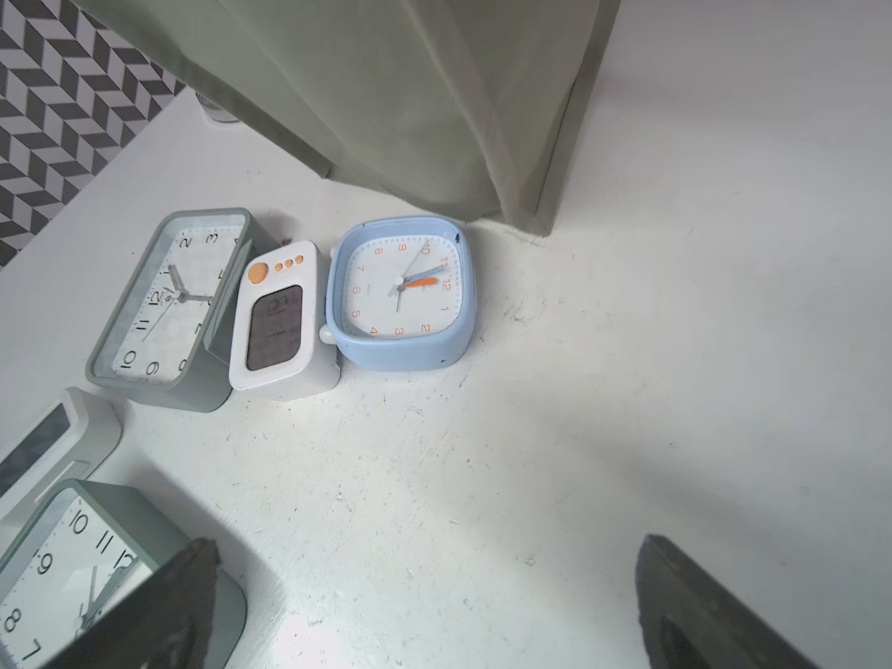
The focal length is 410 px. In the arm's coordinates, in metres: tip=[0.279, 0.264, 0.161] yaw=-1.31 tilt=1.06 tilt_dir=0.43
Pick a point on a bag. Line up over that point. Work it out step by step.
Bag: pixel (361, 67)
Where the gripper would land: (471, 584)
Gap right in the picture ≈ -0.010 m
Gap up in the picture ≈ 0.166 m
Picture right, in the arm's axes = (cos(yaw), sin(yaw)) = (cos(-1.31), sin(-1.31)) = (0.258, -0.966)
Picture up, in the arm's axes = (-sin(yaw), cos(yaw)) = (0.966, 0.258)
Move = gap right · picture right + gap up · picture up = -0.010 · (0.258, -0.966) + 0.166 · (0.966, 0.258) = (0.158, 0.052) m
Target = tip + move = (0.279, 0.264) + (0.158, 0.052) = (0.437, 0.316) m
Distance to move = √(0.158² + 0.052²) = 0.166 m
Lined up before moving (within 0.02 m)? 0.166 ≥ 0.02, so no
